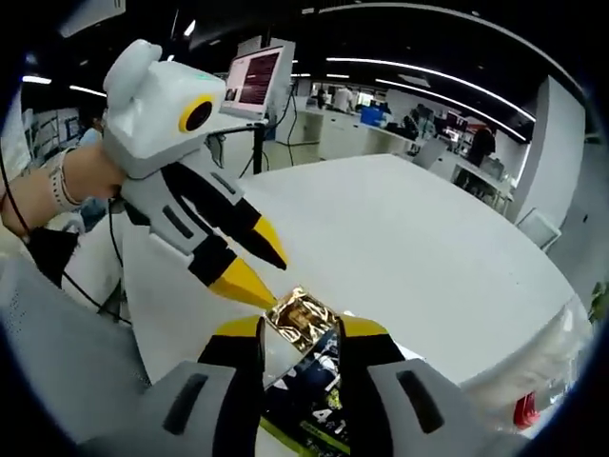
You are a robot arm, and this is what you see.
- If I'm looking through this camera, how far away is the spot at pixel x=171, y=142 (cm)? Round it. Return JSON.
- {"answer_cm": 9}
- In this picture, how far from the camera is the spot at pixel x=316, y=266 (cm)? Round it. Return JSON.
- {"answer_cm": 28}
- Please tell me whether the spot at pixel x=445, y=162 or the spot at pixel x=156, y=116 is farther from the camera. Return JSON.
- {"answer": "spot at pixel x=445, y=162"}
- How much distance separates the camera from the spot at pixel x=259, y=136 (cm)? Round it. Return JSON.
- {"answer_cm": 67}
